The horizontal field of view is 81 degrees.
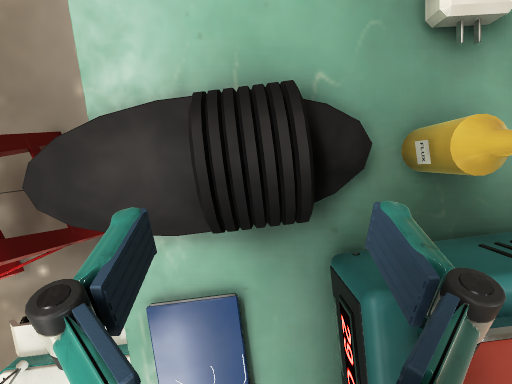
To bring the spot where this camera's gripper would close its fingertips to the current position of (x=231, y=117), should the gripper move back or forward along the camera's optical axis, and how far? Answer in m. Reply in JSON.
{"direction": "forward", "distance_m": 0.043}

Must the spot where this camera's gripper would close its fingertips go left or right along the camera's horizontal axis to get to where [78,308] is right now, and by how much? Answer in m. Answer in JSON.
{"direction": "left", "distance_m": 0.052}

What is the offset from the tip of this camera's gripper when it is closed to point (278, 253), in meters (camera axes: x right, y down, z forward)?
(0.016, 0.034, 0.106)

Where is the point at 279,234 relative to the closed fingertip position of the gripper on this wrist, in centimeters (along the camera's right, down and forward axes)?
(1.7, 1.8, 10.5)

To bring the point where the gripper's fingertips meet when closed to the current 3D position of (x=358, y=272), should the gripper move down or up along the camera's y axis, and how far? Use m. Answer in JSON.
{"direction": "down", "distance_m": 0.035}

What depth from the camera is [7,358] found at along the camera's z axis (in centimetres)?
108.5

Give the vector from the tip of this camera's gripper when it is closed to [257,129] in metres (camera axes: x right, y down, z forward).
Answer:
(-0.001, -0.052, 0.043)

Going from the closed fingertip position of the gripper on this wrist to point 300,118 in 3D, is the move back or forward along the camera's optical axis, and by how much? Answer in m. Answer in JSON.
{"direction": "forward", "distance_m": 0.040}

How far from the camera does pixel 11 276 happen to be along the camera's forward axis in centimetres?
105.7

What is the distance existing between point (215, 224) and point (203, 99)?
0.080 metres

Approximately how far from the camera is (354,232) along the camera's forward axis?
24.1 cm

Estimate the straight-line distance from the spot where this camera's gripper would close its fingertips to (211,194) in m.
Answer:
0.054

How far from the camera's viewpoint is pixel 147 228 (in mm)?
128

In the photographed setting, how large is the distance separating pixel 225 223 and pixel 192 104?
0.253 feet

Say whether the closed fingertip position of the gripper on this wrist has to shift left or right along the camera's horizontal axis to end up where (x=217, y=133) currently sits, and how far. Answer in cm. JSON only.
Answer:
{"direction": "left", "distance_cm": 2.5}

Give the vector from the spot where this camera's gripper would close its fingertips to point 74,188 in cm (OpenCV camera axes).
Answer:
(-13.3, -1.8, 8.2)

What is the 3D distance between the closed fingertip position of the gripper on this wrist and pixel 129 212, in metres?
0.056

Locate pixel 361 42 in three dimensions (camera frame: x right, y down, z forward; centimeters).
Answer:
(8.0, -11.3, 22.8)

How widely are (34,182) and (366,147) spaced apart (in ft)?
0.787

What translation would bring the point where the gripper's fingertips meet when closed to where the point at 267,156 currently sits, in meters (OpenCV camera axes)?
(0.004, -0.036, 0.039)
